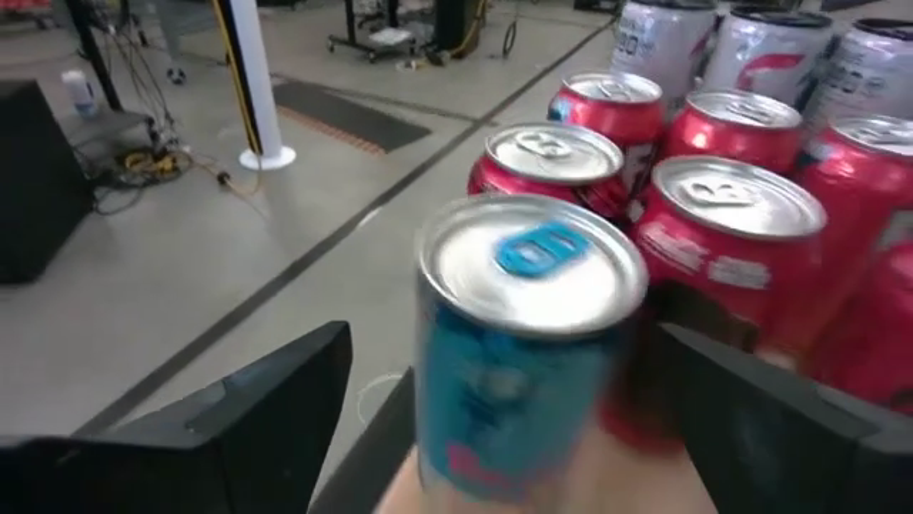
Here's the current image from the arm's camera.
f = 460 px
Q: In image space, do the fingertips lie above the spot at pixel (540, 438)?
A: Yes.
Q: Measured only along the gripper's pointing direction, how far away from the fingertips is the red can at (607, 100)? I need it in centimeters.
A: I'd say 15.5 centimetres.
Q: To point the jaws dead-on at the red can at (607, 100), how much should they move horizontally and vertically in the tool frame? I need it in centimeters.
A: Move the gripper 6.5 centimetres to the right and 5.2 centimetres up.
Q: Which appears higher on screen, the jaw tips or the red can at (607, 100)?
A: In the 2D image, the red can at (607, 100) appears higher than the jaw tips.
